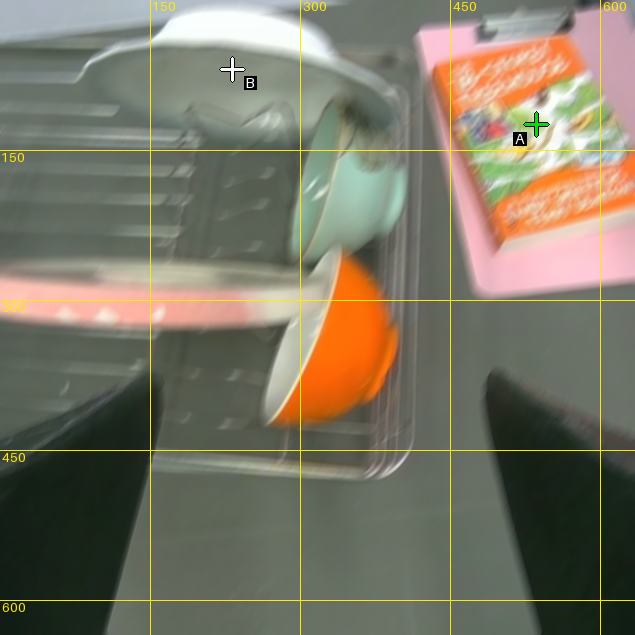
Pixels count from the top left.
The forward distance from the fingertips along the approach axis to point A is 34.7 centimeters.
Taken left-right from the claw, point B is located 6.9 centimeters left.
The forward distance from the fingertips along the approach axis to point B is 30.0 centimeters.
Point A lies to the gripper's right.
